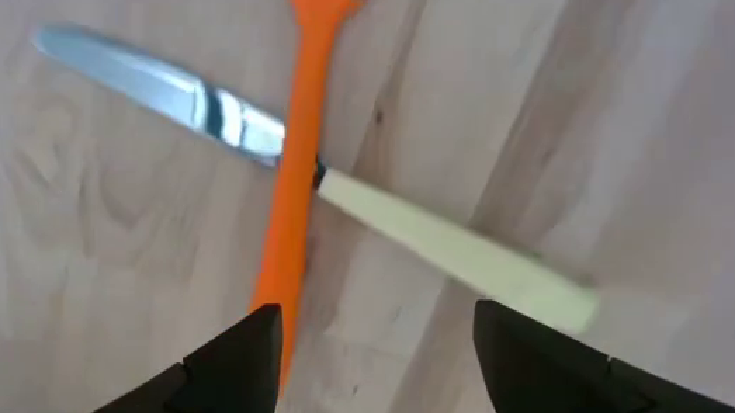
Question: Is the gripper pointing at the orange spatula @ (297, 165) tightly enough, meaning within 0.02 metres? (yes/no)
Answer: no

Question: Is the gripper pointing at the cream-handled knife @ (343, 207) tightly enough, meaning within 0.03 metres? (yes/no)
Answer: yes

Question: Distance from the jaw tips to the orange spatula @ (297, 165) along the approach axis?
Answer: 64 millimetres

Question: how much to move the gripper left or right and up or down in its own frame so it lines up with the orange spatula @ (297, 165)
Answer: left: 23 millimetres, then up: 25 millimetres

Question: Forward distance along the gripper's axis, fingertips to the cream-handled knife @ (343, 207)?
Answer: 64 millimetres

